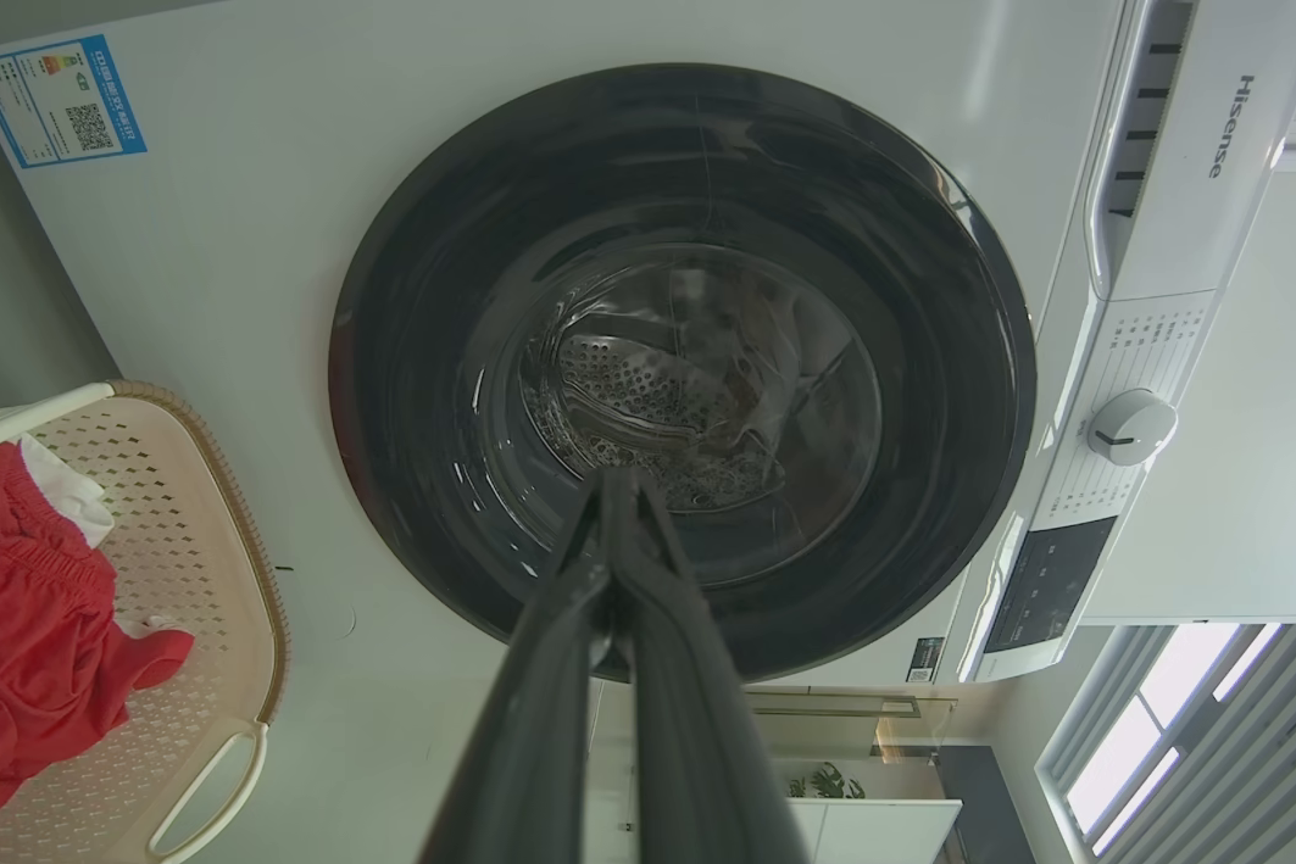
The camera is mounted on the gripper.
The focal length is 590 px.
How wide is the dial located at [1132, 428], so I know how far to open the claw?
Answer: 0.050 meters
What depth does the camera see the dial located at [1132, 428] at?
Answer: 0.404 meters
